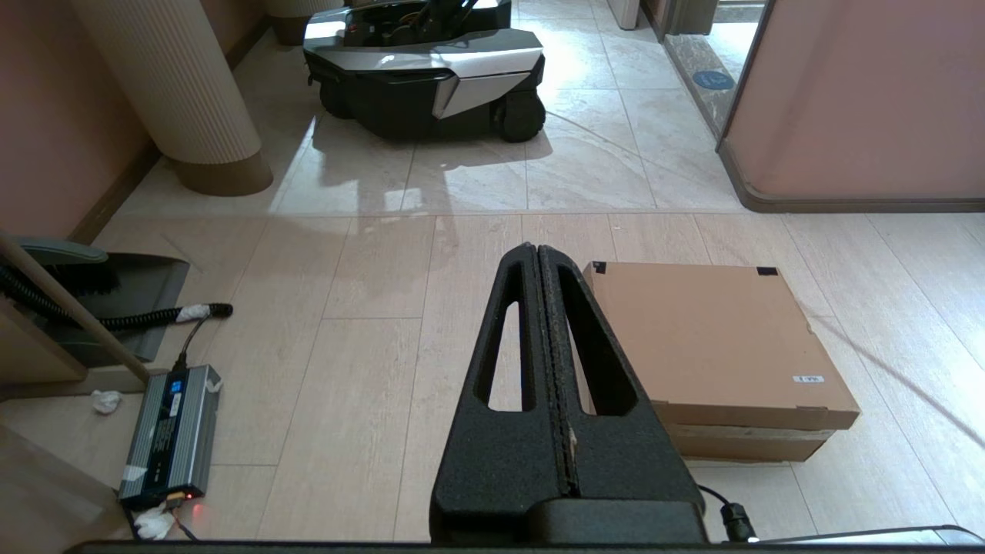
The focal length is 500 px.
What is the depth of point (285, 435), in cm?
84.1
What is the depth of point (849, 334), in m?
0.960
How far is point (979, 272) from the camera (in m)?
1.061
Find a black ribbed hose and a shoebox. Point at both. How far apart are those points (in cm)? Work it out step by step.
Black ribbed hose: at (148, 320), depth ≈ 98.5 cm
Shoebox: at (747, 391), depth ≈ 72.6 cm
Offset across the image ≈ 105.7 cm
Depth offset = 98.5 - 72.6 = 25.9 cm
Straight-line distance = √(offset across the image² + depth offset²) = √(105.7² + 25.9²) = 108.8 cm
